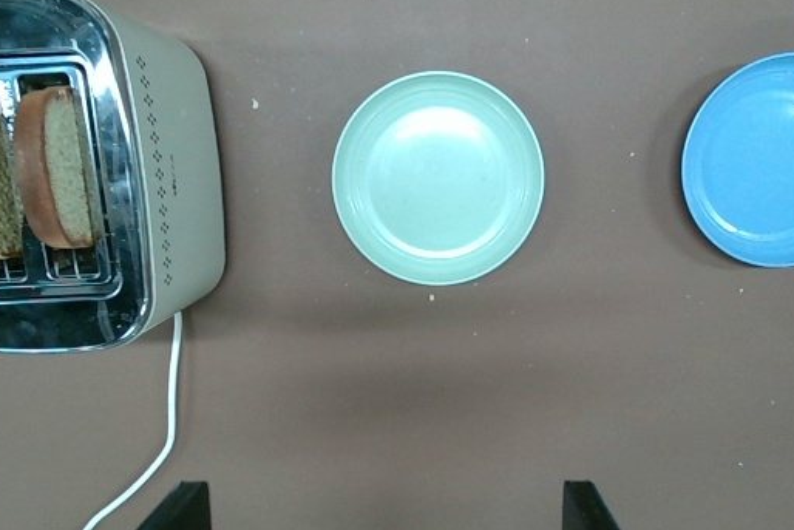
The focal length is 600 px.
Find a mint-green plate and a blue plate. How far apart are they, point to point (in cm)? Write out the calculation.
Mint-green plate: pixel (437, 164), depth ≈ 57.5 cm
Blue plate: pixel (787, 153), depth ≈ 56.8 cm
Gap across the image ≈ 33.4 cm
Depth gap = 57.5 − 56.8 = 0.7 cm
Straight-line distance = √(gap across the image² + depth gap²) = √(33.4² + 0.7²) = 33.4 cm
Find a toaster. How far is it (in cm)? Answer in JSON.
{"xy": [8, 37], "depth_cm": 38.6}
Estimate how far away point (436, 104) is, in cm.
56.0
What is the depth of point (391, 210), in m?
0.583
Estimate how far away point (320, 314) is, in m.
0.609
